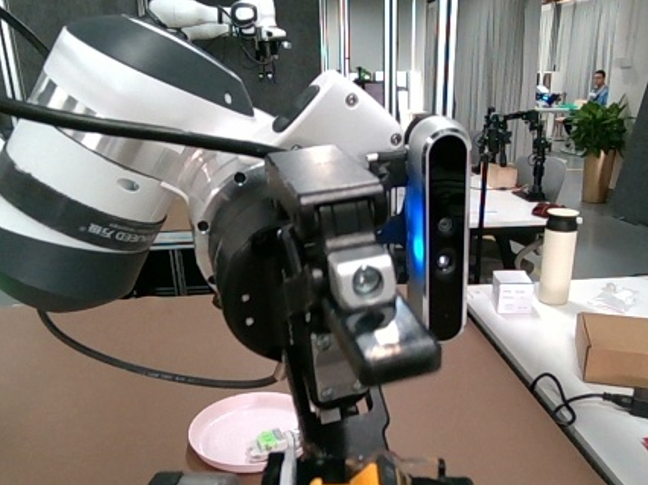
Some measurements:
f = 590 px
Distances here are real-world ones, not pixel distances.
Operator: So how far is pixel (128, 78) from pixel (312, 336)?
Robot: 0.145m.
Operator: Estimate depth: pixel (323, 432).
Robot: 0.303m.
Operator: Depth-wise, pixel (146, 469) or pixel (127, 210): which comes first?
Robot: Pixel (127, 210).
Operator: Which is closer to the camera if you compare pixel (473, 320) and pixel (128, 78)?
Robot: Pixel (128, 78).
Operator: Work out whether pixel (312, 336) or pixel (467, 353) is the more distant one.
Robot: Pixel (467, 353).
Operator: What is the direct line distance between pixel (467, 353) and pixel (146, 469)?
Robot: 0.596m.
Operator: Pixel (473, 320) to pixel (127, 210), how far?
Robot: 1.073m.
